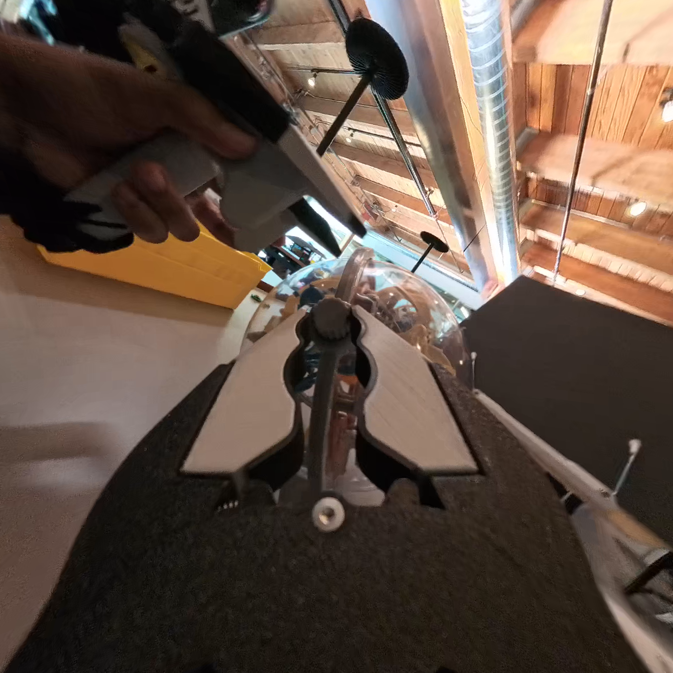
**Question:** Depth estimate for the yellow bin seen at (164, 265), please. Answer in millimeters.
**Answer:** ~366mm

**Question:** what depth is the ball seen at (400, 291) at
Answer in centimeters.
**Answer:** ~18.4cm

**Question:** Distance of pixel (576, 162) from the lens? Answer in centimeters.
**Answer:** ~249.8cm

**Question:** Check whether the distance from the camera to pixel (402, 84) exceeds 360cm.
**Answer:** No

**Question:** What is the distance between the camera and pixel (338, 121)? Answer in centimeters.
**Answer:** ~156.2cm

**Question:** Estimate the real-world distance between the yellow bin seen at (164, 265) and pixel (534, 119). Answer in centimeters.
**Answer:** ~423.6cm

